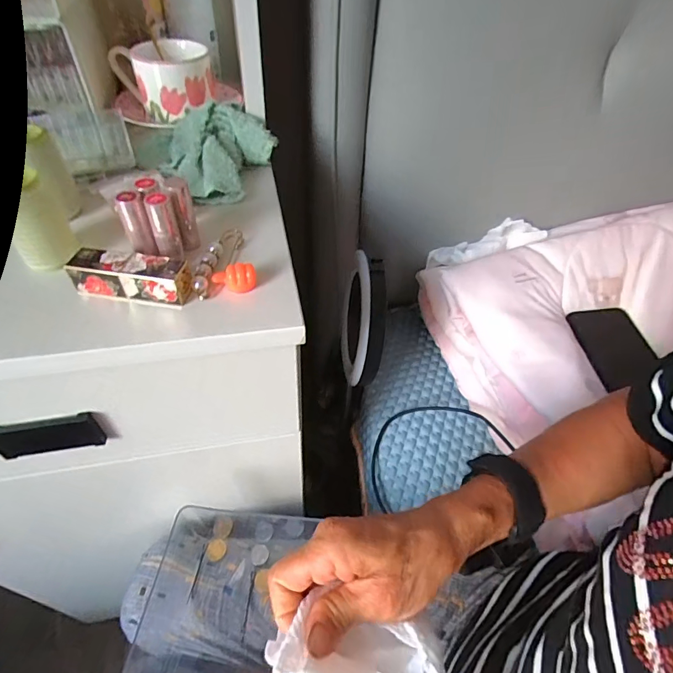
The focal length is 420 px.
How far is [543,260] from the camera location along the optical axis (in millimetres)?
553

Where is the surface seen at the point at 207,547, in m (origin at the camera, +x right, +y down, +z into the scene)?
(-0.134, 0.219, 0.441)

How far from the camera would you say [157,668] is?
1.354 ft

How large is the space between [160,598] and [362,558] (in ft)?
0.943

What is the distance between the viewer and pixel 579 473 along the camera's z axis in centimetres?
30.6

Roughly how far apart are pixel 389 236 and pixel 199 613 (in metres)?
0.529

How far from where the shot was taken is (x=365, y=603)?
233 mm

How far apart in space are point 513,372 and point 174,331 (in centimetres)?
37.5

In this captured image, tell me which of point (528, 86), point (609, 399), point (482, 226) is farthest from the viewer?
point (482, 226)

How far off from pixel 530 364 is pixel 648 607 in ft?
1.136

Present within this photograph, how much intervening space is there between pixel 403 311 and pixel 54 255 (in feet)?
1.790

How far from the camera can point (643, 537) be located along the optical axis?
7.09 inches

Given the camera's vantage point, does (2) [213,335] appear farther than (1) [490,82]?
No

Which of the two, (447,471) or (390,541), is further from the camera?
(447,471)

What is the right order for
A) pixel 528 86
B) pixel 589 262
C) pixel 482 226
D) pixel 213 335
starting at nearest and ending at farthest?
1. pixel 213 335
2. pixel 528 86
3. pixel 589 262
4. pixel 482 226

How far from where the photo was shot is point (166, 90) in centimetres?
42.9

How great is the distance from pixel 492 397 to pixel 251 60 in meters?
0.459

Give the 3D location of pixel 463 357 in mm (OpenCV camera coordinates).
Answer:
(173, 28, 577)

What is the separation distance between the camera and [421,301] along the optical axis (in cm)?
65.0

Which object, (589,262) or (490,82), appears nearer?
(490,82)

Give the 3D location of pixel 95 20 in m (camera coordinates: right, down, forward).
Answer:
(-0.253, -0.332, 0.447)

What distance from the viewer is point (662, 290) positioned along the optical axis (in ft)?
1.786

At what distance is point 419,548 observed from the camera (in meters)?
0.241
